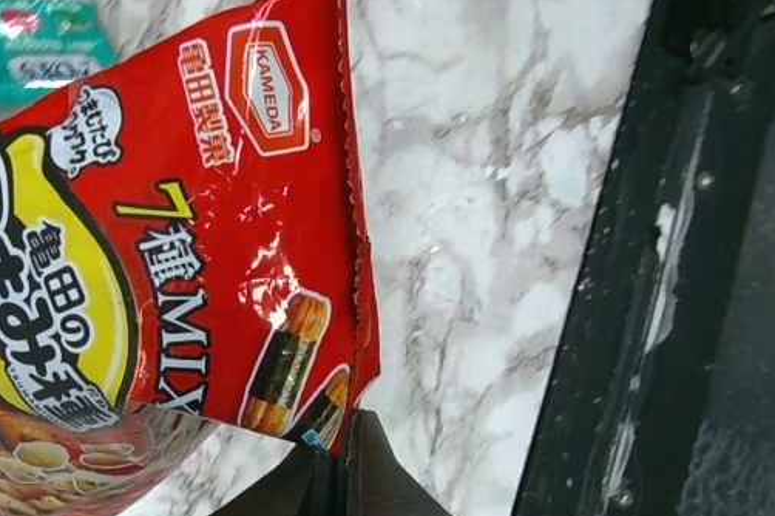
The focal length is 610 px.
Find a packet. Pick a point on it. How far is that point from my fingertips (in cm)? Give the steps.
Where the fingertips would meet: at (345, 425), depth ~ 14.9 cm
Packet: at (133, 263), depth ~ 9.6 cm
Forward = object depth - fingertip depth = 9.6 - 14.9 = -5.3 cm
Right of the fingertips ~ -3.1 cm
Down from the fingertips ~ -3.2 cm
Total distance = sqrt(forward**2 + right**2 + down**2) = sqrt((-5.3)**2 + (-3.1)**2 + (-3.2)**2) = 6.9 cm
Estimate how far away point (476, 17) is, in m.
0.402
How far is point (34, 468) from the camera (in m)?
0.115
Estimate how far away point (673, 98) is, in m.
0.442
